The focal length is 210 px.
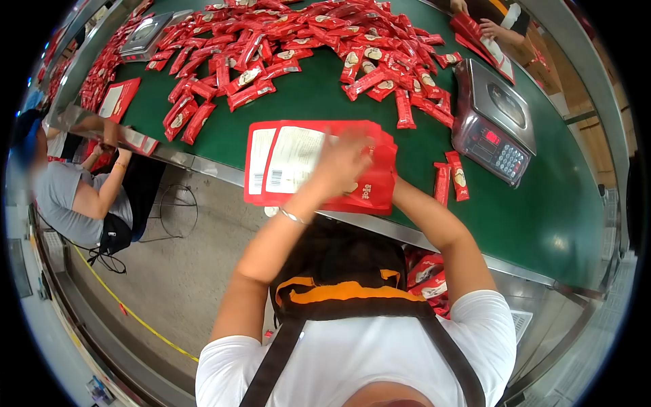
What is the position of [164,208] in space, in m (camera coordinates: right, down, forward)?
(-1.075, 0.034, 1.101)

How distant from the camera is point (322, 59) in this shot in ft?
1.661

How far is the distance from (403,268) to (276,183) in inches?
16.93

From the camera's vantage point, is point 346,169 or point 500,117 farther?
point 500,117

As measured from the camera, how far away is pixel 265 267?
339 mm

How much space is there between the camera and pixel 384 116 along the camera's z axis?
506mm

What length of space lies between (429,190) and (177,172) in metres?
1.370

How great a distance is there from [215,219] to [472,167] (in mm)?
1268

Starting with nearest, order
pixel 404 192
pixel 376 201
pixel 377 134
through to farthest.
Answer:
pixel 404 192 < pixel 376 201 < pixel 377 134

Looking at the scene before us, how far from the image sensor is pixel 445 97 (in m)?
0.469

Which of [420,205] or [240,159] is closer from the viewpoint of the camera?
[420,205]

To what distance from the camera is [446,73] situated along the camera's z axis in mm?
521

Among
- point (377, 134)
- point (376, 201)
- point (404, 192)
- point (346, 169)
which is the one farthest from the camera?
point (377, 134)

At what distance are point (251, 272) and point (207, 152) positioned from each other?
1.174ft

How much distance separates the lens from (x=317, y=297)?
0.289 meters

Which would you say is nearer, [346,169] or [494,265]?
[346,169]

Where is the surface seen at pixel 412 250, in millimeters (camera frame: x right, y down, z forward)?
(305, 163, 669)

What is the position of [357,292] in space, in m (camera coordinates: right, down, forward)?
(0.049, 0.132, 0.285)

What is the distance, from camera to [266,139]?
0.473 m

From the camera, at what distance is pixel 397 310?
9.64 inches

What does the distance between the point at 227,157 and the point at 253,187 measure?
123mm

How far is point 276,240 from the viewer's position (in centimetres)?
34.8

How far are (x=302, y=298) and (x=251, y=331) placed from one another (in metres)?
0.095
